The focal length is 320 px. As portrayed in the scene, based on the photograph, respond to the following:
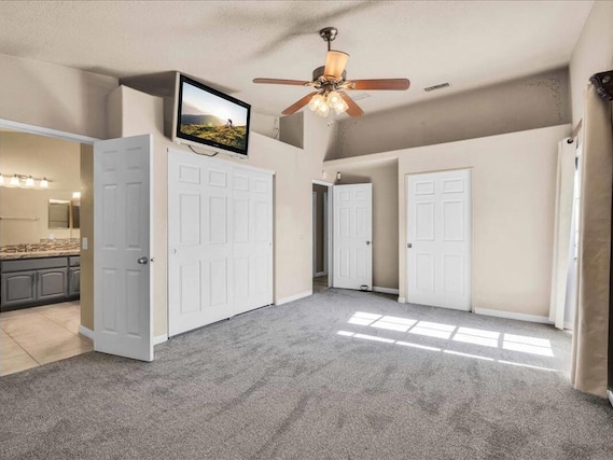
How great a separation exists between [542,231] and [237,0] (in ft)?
14.8

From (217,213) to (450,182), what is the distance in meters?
3.53

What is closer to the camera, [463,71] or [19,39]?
[19,39]

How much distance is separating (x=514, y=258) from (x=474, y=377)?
2453 mm

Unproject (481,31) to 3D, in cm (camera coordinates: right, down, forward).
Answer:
(178, -203, 334)

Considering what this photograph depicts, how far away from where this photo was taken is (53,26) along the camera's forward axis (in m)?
2.67

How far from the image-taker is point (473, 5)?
2905 mm

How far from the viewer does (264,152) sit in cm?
493

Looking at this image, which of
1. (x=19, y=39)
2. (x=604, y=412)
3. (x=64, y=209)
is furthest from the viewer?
(x=64, y=209)

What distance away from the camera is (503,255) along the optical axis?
462cm

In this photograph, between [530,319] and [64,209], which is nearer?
[530,319]

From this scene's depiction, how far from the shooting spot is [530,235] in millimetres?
4432

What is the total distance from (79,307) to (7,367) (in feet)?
7.61

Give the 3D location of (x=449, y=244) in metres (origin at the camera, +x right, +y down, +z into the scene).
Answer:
(2.21, 0.22, 5.04)

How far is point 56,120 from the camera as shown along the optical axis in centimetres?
317

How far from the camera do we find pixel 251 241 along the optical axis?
15.9 ft

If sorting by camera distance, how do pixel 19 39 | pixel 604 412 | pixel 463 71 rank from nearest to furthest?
pixel 604 412 < pixel 19 39 < pixel 463 71

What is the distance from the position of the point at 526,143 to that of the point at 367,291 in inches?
136

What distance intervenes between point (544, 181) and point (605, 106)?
2.12 meters

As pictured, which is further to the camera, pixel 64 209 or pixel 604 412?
pixel 64 209

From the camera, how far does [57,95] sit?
319 cm

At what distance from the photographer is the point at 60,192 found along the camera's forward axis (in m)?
5.99

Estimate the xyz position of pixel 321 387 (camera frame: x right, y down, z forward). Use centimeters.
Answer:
(12, 125, 257)
